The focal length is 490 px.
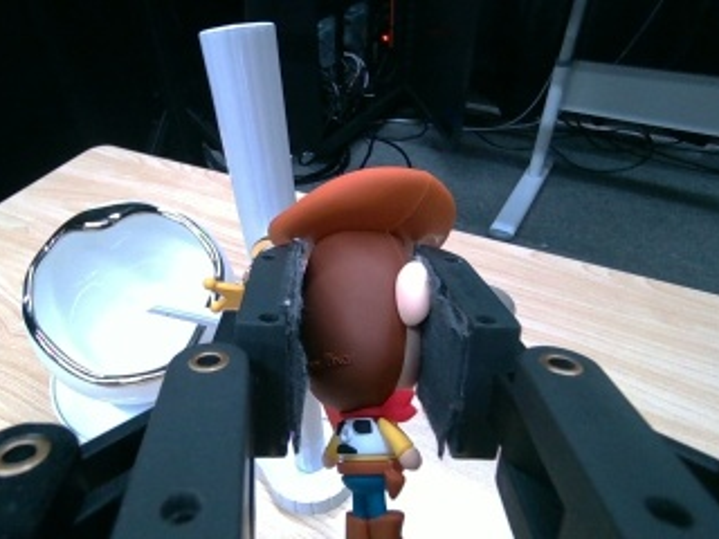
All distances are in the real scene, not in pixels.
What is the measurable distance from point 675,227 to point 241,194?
164.1 centimetres

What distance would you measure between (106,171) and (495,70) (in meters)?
1.774

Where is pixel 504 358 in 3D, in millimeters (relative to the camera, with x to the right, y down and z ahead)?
(22, 14, 78)

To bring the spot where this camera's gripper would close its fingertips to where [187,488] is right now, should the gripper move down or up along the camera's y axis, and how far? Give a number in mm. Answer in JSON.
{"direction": "down", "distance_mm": 16}

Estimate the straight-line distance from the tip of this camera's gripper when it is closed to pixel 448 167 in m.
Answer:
1.707

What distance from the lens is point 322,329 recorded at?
9.4cm

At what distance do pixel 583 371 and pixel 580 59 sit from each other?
5.306 feet

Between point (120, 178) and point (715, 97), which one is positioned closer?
point (120, 178)

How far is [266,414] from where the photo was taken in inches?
3.10

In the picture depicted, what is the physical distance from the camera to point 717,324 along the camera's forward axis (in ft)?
1.263

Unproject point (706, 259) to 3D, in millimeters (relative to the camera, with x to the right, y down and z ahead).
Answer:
(925, -27, 1389)

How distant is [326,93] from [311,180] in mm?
310

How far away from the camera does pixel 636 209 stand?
1.555 m

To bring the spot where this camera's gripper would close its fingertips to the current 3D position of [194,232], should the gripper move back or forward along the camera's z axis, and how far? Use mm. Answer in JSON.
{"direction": "forward", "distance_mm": 207}

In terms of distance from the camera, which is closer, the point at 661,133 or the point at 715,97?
the point at 715,97

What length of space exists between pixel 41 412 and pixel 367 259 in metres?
0.349

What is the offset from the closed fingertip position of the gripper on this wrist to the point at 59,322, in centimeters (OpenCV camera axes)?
(-19.8, 2.9, 19.5)

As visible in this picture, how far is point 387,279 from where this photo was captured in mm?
98

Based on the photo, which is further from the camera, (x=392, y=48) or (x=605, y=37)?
(x=392, y=48)

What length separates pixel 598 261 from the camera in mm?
1391

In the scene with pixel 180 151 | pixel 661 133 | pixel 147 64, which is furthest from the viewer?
pixel 661 133

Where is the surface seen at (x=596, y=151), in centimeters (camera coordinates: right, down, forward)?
(84.0, -42.2, 181.7)

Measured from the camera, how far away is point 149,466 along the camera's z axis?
0.167 feet

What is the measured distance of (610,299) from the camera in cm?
40.5

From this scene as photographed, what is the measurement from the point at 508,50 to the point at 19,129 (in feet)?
5.531

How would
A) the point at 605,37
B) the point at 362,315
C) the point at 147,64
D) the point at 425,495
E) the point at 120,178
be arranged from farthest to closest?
1. the point at 605,37
2. the point at 147,64
3. the point at 120,178
4. the point at 425,495
5. the point at 362,315

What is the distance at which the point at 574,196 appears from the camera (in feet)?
5.303
